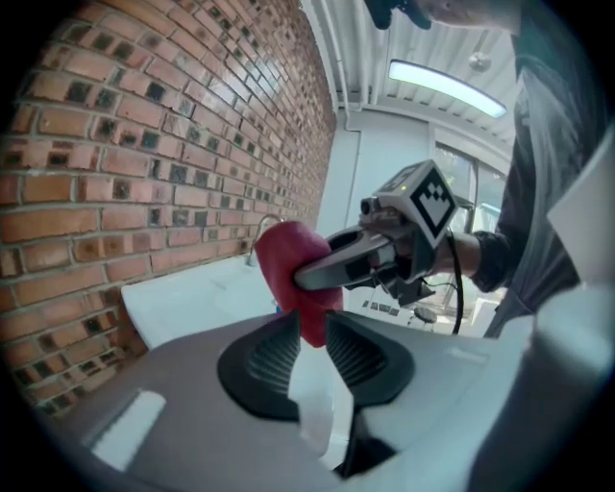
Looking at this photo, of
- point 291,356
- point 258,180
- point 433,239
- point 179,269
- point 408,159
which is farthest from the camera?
point 408,159

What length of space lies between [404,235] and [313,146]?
1.388 meters

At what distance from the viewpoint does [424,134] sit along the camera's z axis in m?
1.453

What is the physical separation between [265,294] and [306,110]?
125.3 centimetres

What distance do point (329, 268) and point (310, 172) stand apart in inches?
53.42

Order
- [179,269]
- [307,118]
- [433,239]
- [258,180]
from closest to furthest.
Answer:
[433,239] → [179,269] → [258,180] → [307,118]

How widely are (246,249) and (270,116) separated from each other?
669 mm

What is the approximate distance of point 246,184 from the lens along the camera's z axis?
22.53 inches

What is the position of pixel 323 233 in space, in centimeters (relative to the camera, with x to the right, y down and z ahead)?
(20.2, -12.4, 201.1)

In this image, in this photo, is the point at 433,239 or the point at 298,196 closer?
the point at 433,239

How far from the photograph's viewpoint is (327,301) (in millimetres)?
159

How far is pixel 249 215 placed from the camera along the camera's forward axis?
0.649 meters

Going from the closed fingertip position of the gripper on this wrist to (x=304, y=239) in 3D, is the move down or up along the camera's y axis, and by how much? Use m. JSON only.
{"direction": "up", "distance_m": 0.057}

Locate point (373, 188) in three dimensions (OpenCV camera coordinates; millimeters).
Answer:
(850, -715, 1761)

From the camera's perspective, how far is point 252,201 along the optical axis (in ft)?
2.104

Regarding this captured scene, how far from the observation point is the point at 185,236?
369mm

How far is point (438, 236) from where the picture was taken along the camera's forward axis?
11.7 centimetres

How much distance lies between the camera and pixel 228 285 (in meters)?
0.455

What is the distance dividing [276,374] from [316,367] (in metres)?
0.363

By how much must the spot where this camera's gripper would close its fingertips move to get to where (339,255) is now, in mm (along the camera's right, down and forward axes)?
(23, -41, 32)

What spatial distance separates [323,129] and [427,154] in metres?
1.495

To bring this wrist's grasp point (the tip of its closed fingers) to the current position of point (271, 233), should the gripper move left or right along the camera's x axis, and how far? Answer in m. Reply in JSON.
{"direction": "left", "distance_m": 0.048}

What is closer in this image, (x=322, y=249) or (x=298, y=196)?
(x=322, y=249)

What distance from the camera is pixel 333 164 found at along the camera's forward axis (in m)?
1.870

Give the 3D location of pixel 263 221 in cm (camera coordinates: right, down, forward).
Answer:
(-20.0, -9.5, 62.2)

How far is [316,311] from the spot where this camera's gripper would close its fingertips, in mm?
47
